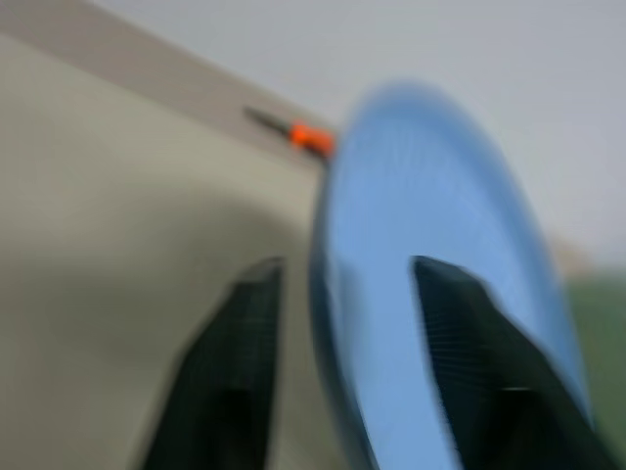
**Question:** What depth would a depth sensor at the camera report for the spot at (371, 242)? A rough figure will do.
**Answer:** Somewhere near 15 centimeters.

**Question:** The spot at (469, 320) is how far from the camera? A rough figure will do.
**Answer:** 8 centimeters.

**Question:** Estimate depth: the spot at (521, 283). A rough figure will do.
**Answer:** 24 centimeters or so.

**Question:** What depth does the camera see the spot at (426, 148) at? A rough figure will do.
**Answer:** I'd estimate 20 centimeters.

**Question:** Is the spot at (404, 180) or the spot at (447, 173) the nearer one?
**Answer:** Should be the spot at (404, 180).

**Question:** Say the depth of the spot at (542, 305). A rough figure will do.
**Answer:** 24 centimeters, roughly.

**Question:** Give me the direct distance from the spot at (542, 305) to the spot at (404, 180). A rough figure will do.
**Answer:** I get 14 centimeters.

